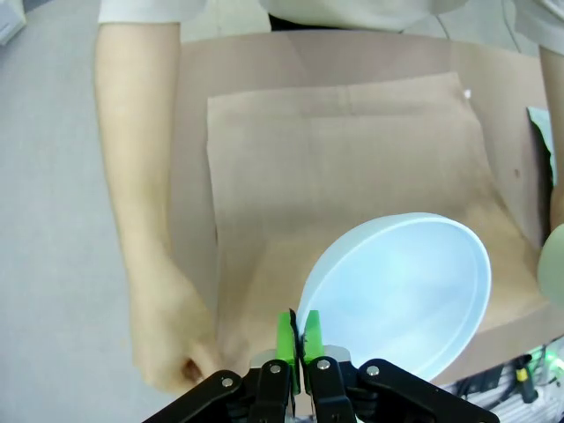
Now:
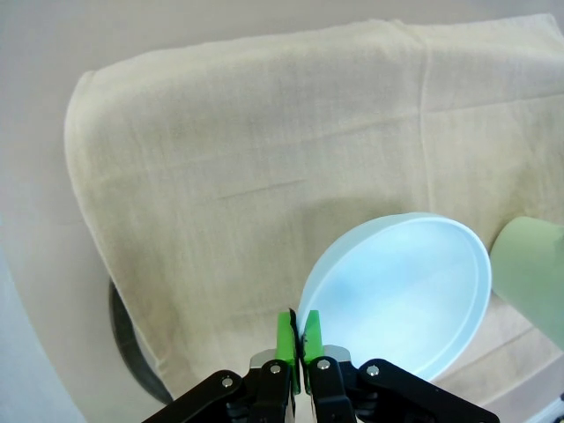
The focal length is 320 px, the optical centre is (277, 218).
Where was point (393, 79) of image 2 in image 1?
[324, 128]
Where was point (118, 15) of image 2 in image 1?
[209, 92]
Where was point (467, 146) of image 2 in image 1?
[365, 159]
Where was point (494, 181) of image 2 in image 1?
[386, 178]
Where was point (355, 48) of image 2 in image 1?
[308, 115]
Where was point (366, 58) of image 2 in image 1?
[312, 119]
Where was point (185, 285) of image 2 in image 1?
[226, 209]
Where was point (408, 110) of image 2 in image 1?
[331, 142]
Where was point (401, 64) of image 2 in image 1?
[329, 121]
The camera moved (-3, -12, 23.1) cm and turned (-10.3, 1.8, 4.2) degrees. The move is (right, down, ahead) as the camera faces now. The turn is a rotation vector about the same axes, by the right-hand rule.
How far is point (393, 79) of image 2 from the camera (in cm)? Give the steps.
Same point in image 1: (324, 128)
Lens distortion: too large to triangulate
Depth by eye ≈ 17.4 cm
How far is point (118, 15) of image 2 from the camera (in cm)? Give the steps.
Same point in image 1: (209, 92)
Lens distortion: too large to triangulate
Depth by eye ≈ 14.0 cm
